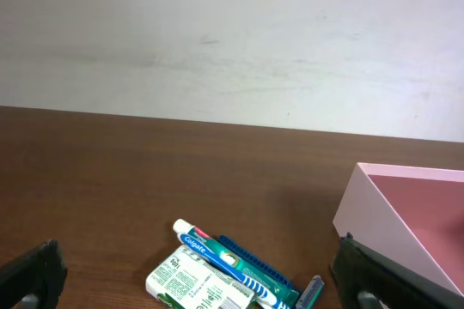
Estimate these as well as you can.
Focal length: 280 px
In the pointing direction, the distance still to close between the jaws and the toothpaste tube at <222, 254> is 141 millimetres.
The remaining forward travel before the fingers are even with the blue razor at <311, 293> is 107 millimetres.
Along the tool axis, the white-green soap box at <198, 286> sits beyond the tool tip by 97 millimetres.
To bring the tool in line with the blue razor at <311, 293>, nudge it right.
